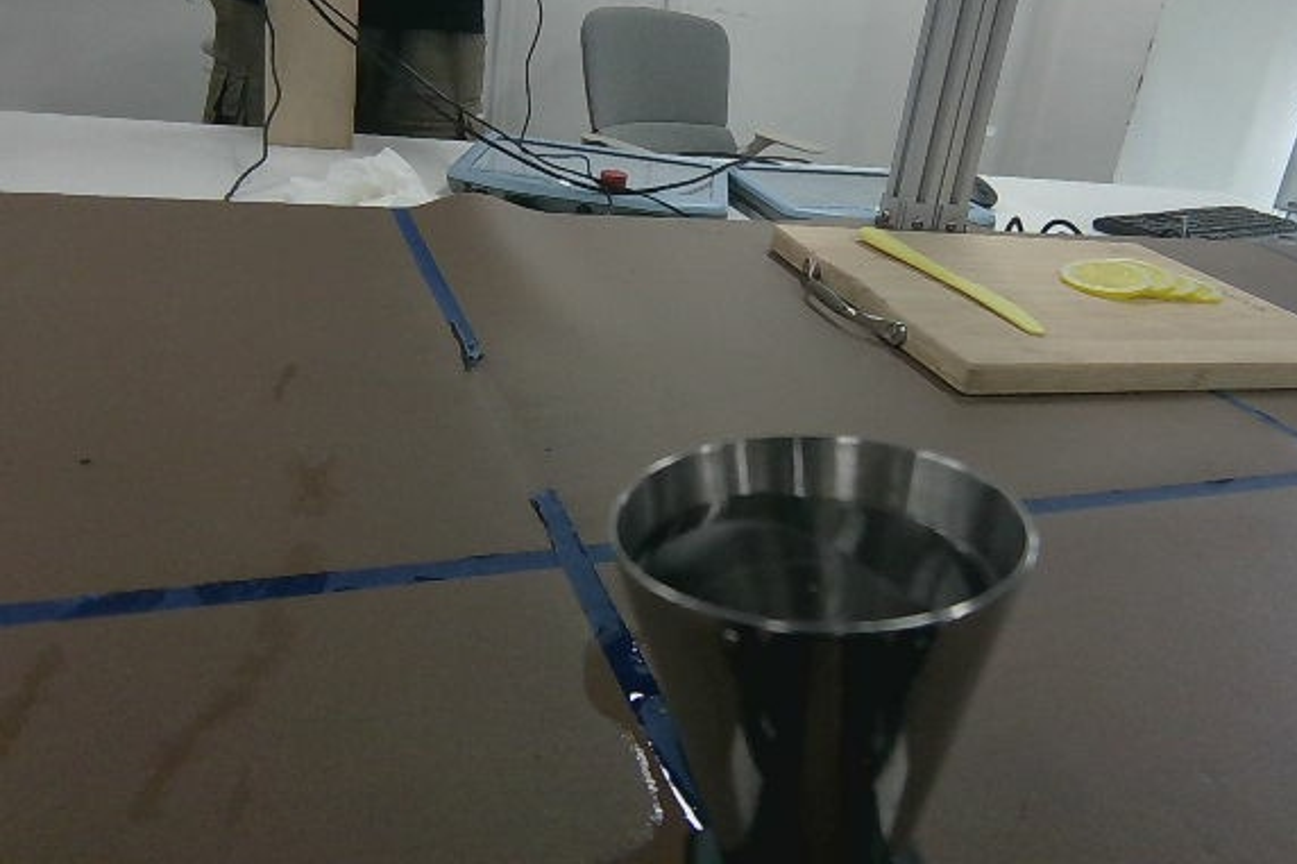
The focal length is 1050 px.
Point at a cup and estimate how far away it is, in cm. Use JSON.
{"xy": [819, 581], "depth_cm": 20.1}
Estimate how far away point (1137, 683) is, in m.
0.327
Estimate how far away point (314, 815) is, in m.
0.234
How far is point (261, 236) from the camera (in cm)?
59.1
